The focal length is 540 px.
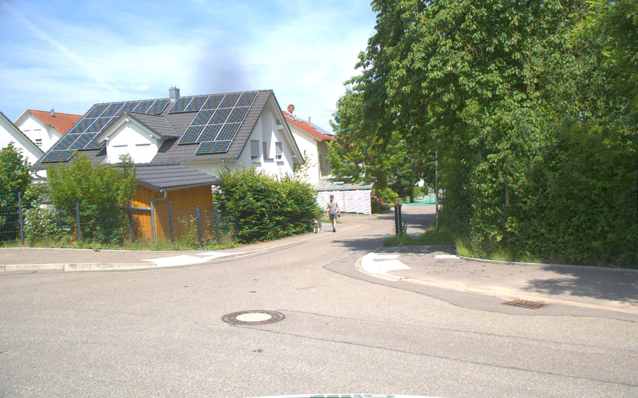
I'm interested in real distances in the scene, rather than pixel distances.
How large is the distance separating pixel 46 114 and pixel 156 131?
38913 mm

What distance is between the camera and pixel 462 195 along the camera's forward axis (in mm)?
14350

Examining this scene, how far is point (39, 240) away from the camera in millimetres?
12577

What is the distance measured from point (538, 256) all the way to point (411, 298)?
12.1 ft

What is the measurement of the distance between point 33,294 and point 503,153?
8.95m

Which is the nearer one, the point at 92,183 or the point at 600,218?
the point at 600,218

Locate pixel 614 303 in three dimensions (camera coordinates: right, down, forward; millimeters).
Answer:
(3778, 1340, 6991)

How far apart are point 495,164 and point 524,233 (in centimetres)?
179

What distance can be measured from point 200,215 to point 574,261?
11629mm

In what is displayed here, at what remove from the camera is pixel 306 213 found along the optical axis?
1029 inches

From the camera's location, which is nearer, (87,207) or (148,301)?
(148,301)

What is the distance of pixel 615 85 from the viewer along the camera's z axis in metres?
9.76

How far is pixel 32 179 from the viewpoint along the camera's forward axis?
1504cm

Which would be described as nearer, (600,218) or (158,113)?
(600,218)

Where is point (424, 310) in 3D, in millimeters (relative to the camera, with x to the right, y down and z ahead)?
(1300, 1424, 6954)

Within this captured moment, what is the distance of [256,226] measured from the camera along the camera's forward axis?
1976 centimetres

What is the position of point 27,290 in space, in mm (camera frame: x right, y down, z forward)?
(-4629, 1400, 8357)

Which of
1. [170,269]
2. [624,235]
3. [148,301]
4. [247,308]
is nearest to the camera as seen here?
[247,308]

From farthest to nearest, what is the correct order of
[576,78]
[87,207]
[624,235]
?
[87,207]
[576,78]
[624,235]

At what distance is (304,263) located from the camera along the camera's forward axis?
12.2 m

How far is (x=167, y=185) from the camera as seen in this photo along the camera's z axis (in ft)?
49.2

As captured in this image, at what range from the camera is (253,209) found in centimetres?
1928

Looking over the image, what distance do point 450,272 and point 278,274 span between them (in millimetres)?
3221
